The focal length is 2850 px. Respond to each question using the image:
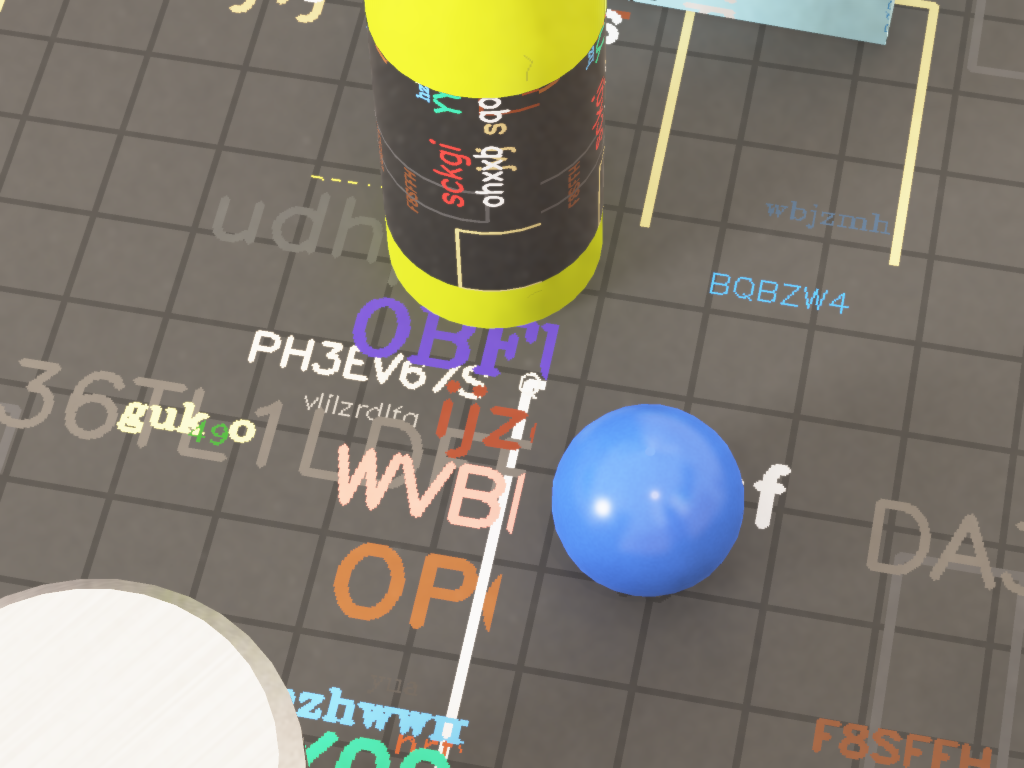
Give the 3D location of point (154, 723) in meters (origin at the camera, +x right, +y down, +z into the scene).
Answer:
(-0.058, 0.056, 0.465)

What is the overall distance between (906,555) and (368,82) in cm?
17.4

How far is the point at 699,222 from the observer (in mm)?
650

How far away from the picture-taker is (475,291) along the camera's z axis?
62.4 cm

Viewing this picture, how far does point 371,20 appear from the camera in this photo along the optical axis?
1.864 ft

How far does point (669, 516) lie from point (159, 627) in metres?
0.13

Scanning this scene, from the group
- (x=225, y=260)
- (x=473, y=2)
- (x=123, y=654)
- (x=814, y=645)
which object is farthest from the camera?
(x=225, y=260)

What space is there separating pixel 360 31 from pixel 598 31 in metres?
0.12

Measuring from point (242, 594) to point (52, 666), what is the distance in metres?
0.13

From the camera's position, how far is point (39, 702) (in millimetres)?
468

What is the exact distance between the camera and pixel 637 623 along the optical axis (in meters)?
0.60

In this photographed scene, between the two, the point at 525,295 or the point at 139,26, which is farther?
the point at 139,26

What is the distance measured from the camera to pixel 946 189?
2.144 feet

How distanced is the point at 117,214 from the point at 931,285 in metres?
0.19

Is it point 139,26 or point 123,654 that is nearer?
point 123,654

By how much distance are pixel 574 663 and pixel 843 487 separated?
0.235 feet

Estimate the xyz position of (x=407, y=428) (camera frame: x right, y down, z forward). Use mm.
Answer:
(-23, 10, 622)

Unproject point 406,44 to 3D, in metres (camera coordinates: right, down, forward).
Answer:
(-0.021, -0.067, 0.558)

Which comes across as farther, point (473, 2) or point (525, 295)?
point (525, 295)

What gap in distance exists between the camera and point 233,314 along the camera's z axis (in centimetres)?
63.9

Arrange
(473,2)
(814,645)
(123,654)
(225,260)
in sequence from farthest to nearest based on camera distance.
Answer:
(225,260)
(814,645)
(473,2)
(123,654)

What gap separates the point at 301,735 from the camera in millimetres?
468

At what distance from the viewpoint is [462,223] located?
0.60 metres
